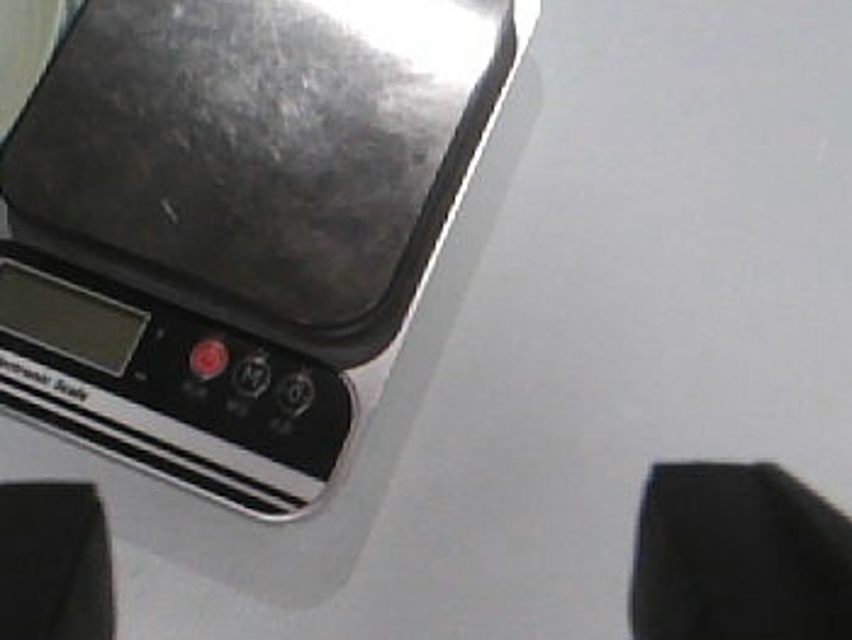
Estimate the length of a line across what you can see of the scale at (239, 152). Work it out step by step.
True size ~ 14.1 cm
Edge pixels: (34, 92), (434, 259)
Size in the image = sqrt((434 - 34)**2 + (259 - 92)**2) = 433 px
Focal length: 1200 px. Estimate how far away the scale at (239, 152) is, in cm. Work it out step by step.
Distance = focal length * true size / size in the image = 1200 * 14.1 / 433 = 39.1 cm
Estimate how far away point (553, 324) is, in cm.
38.4
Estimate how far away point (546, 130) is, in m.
0.411
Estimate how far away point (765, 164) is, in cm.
39.9
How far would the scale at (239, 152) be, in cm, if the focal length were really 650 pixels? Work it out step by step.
Distance = focal length * true size / size in the image = 650 * 14.1 / 433 = 21.2 cm
